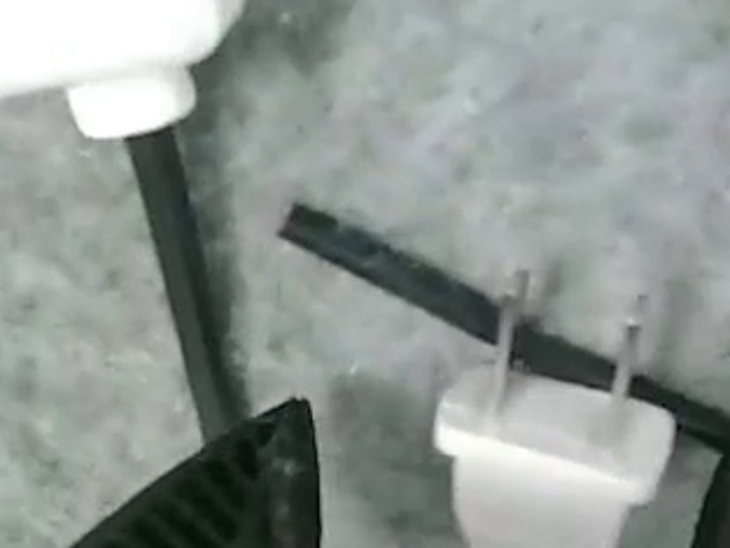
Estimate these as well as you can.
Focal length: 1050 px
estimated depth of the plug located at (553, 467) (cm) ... 10.9
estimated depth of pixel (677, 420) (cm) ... 12.2
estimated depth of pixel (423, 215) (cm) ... 11.5
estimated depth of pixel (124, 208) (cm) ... 12.0
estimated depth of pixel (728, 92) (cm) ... 10.3
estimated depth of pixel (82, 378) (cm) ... 13.2
